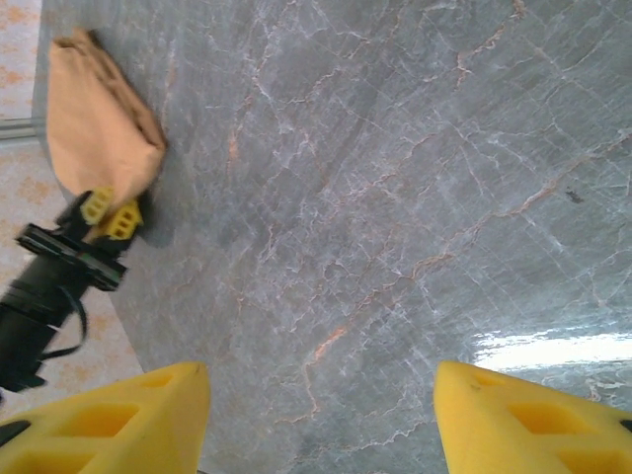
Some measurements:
depth of pixel (36, 206) (inches) = 29
3D distance between the orange t-shirt near (94, 128) and pixel (594, 406) (inches) = 19
depth of the orange t-shirt near (94, 128) (inches) = 17
farther one between pixel (429, 284) and pixel (594, 406) = pixel (429, 284)
pixel (68, 32) depth from viewpoint (inches) = 18
estimated depth of pixel (503, 30) (inches) = 6
pixel (598, 87) camera range (inches) = 6
distance between pixel (586, 277) and pixel (503, 30) (inches) = 4
